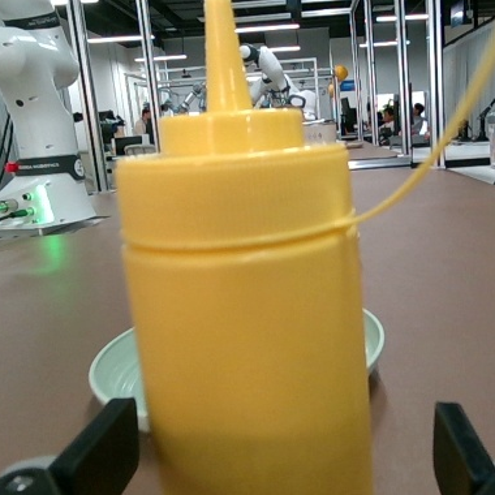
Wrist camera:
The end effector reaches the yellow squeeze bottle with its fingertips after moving 0.7 cm left, 5.8 cm up and 5.0 cm back.
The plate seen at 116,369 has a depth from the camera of 33.8 cm.
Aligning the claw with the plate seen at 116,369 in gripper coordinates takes 12.7 cm left and 5.5 cm down.
